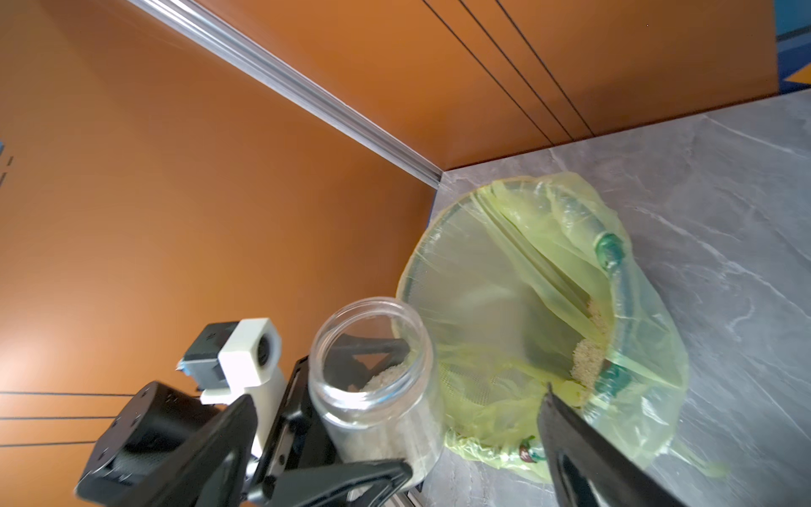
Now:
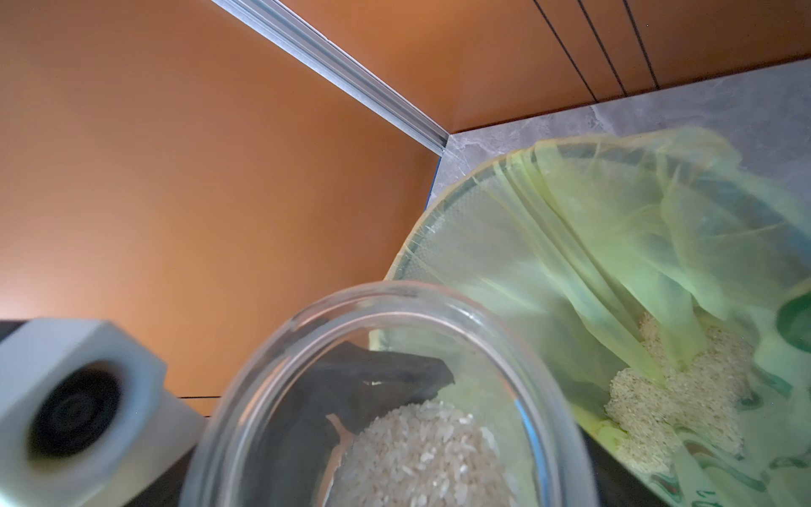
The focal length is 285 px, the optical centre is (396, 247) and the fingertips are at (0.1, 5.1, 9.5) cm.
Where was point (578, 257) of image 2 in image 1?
[532, 253]
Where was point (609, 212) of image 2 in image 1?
[534, 218]
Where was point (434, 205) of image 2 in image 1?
[434, 222]
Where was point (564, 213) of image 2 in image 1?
[514, 222]
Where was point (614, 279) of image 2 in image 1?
[556, 266]
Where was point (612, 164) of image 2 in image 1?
[530, 192]
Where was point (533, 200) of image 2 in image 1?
[496, 216]
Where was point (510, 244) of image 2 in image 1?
[487, 246]
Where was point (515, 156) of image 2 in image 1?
[482, 189]
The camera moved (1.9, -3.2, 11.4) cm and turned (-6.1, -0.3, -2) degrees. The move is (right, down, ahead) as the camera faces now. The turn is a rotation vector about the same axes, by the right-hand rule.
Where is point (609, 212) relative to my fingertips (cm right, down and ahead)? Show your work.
Match in image 1: (534, 218)
Lens distortion: small
Corrected for the turn = (534, 218) rotated by (6.1, 0.3, 2) degrees = (540, 192)
Parallax in x = 540 - 609 = -69 px
Pixels from centre = 540 - 396 = 144 px
Depth = (focal length * move right - pixels from centre * move ahead) / parallax = (285 * 1.9 - 144 * 11.4) / (-69) = (541.5 - 1641.6) / (-69) = -1100.1 / (-69) = 15.9 cm
Right of the camera ≈ 11.9 cm
Down from the camera ≈ -1.8 cm
Offset = (right, down, depth) - fingertips = (11.9, -1.8, 15.9) - (0.1, 5.1, 9.5) = (11.8, -6.9, 6.4) cm
Between the fingers? no
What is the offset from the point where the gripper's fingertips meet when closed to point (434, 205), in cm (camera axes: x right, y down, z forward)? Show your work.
Match in image 1: (434, 222)
Lens distortion: small, but non-square pixels can throw off triangulation
Depth ≈ 23.9 cm
Right of the camera ≈ 3.2 cm
Down from the camera ≈ -3.3 cm
Offset = (right, down, depth) - fingertips = (3.2, -3.3, 23.9) - (0.1, 5.1, 9.5) = (3.1, -8.4, 14.4) cm
Between the fingers? no
